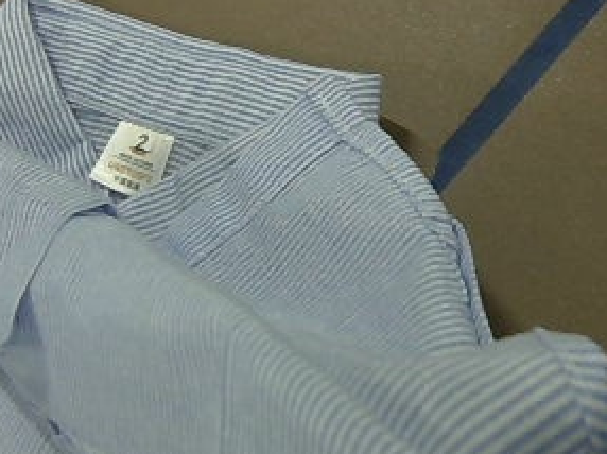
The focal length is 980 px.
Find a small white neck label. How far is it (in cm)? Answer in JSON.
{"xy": [130, 164], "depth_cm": 33.7}
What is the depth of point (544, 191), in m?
0.291
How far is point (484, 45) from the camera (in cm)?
31.3
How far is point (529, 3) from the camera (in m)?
0.313
